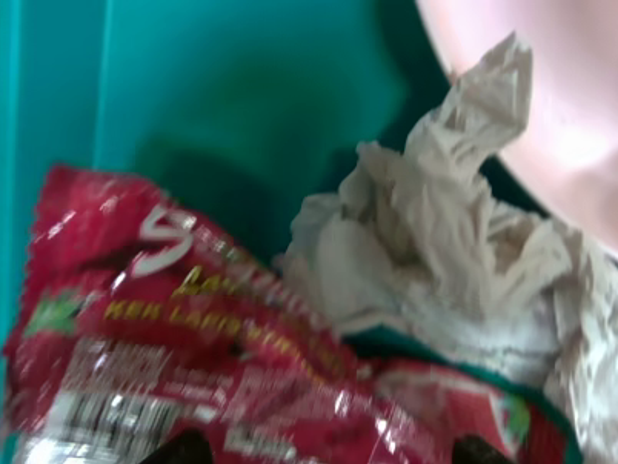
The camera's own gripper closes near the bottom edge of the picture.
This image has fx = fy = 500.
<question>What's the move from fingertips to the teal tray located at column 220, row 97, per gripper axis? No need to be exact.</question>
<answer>3 centimeters left, 6 centimeters up and 5 centimeters forward</answer>
